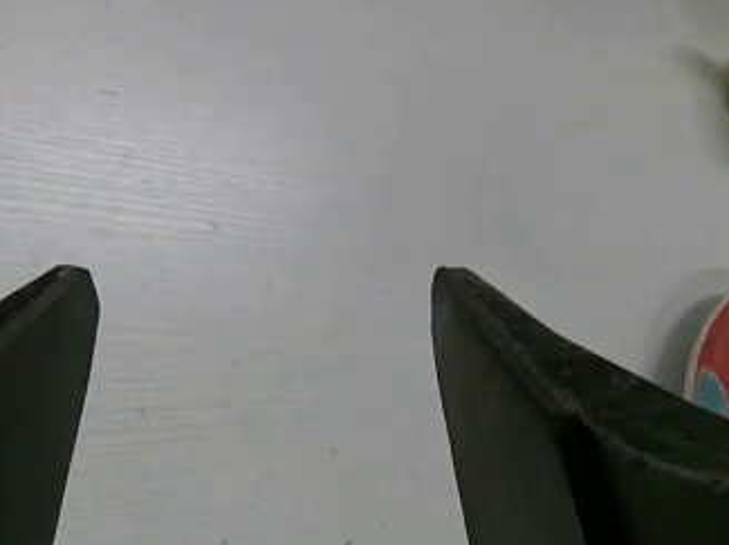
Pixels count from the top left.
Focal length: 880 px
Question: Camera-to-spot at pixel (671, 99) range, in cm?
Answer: The spot at pixel (671, 99) sits about 67.1 centimetres away.

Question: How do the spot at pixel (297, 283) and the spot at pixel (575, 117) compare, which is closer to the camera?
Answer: Looks like the spot at pixel (297, 283).

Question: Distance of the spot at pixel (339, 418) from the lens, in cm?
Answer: Its depth is about 45.9 centimetres.

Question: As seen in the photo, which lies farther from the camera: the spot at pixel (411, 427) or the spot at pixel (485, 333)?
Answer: That would be the spot at pixel (411, 427).

